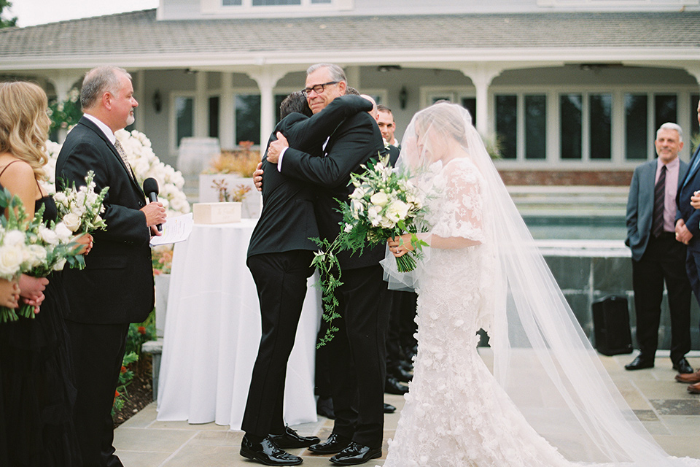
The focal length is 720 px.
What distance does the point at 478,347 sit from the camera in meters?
7.28

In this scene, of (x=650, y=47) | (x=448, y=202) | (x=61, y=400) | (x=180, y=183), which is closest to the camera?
(x=61, y=400)

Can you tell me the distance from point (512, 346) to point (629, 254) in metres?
3.92

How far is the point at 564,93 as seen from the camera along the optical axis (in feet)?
60.8

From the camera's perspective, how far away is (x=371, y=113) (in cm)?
511

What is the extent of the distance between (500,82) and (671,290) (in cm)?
1319

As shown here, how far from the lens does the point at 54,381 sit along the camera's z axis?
309 centimetres

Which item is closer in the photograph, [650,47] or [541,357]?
[541,357]

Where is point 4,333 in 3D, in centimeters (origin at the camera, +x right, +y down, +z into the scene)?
(-143, 41, 298)

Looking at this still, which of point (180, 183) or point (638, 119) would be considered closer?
point (180, 183)

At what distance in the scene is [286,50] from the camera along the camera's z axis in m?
16.7

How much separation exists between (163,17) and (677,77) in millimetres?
13663

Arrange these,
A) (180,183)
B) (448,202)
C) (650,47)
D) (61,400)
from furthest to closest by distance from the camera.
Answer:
(650,47) → (180,183) → (448,202) → (61,400)

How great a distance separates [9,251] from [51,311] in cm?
57

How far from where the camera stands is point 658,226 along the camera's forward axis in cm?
649

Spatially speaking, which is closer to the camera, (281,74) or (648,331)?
(648,331)

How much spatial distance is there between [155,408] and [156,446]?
85cm

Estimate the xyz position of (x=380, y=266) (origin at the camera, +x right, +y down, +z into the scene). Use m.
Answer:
(0.18, 0.20, 4.27)

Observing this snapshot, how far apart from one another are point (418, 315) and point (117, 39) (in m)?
16.5

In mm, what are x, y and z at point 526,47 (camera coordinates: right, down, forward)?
(3970, -4200, 16234)

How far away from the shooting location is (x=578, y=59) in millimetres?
16234

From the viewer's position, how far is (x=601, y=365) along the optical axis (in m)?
4.14

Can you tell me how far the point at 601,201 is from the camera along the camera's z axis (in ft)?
54.5
